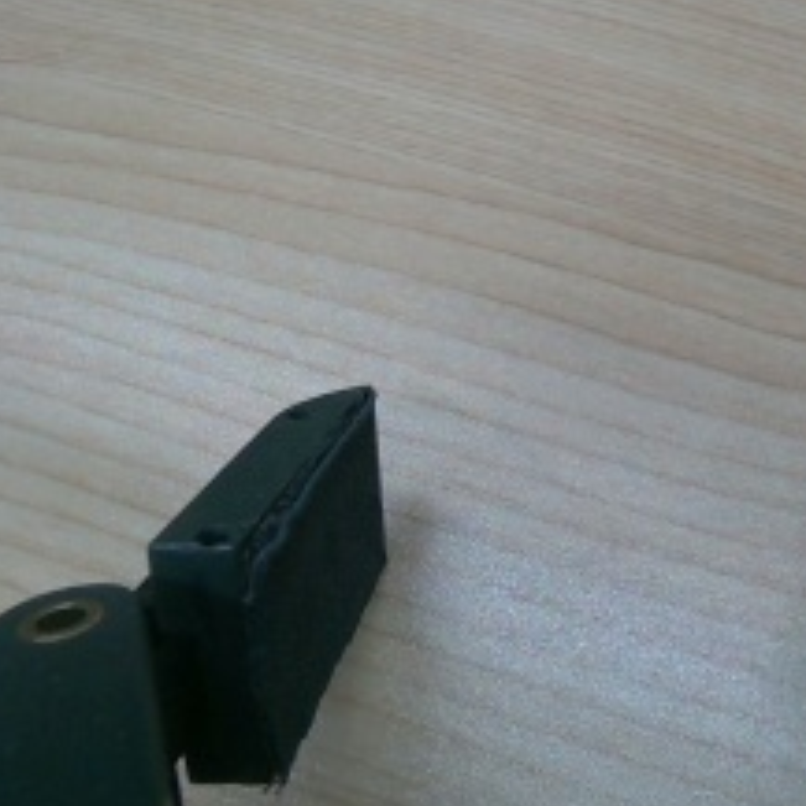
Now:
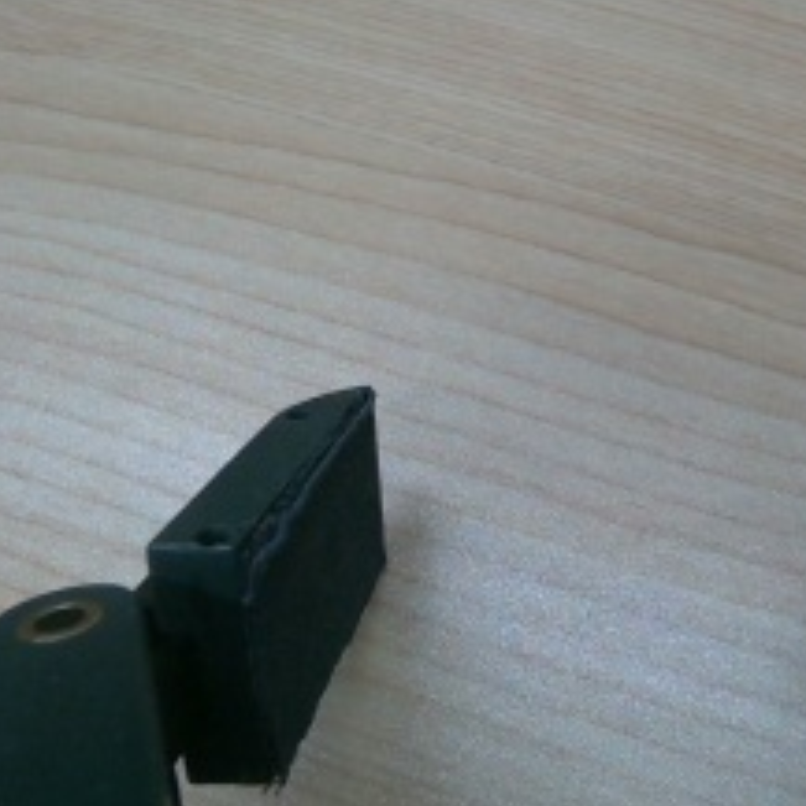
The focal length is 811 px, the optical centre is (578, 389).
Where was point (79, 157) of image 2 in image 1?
[51, 168]
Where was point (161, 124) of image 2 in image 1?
[134, 134]
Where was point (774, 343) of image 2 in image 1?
[750, 352]
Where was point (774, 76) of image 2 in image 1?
[751, 81]
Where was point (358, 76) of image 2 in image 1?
[333, 84]
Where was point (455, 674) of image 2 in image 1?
[425, 690]
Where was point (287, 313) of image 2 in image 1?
[260, 325]
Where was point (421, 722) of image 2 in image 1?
[391, 740]
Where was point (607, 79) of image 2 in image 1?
[583, 86]
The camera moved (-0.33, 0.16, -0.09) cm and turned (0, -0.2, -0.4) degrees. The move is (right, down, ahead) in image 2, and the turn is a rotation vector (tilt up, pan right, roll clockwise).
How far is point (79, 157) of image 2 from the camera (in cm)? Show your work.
Same point in image 1: (51, 168)
Lens distortion: small
With the camera's turn undone = (51, 168) rotated by (0, 0.2, 0.4) degrees = (57, 165)
Shift in x = 57 - 79 = -22 px
Pixels from centre = 57 - 578 = -521 px
Depth = (focal length × move right - pixels from centre × move ahead) / shift = (811 × (-0.33) - (-521) × (-0.09)) / (-22) = (-267.63 - 46.89) / (-22) = -314.52 / (-22) = 14.3 cm
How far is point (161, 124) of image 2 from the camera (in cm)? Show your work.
Same point in image 1: (134, 134)
Lens distortion: small
With the camera's turn undone = (134, 134) rotated by (0, 0.2, 0.4) degrees = (139, 131)
Shift in x = 139 - 161 = -22 px
Pixels from centre = 139 - 578 = -439 px
Depth = (focal length × move right - pixels from centre × move ahead) / shift = (811 × (-0.33) - (-439) × (-0.09)) / (-22) = (-267.63 - 39.51) / (-22) = -307.14 / (-22) = 14.0 cm
